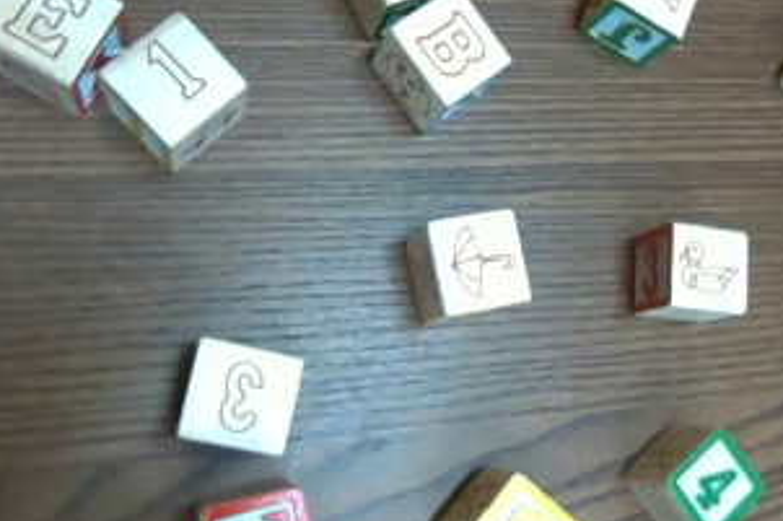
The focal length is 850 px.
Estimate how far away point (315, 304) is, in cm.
28.0
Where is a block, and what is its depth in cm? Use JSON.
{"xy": [45, 27], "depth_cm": 23.1}
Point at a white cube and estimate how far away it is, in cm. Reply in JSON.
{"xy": [247, 379], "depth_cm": 24.2}
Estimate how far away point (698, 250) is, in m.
0.29
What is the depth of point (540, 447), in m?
0.30
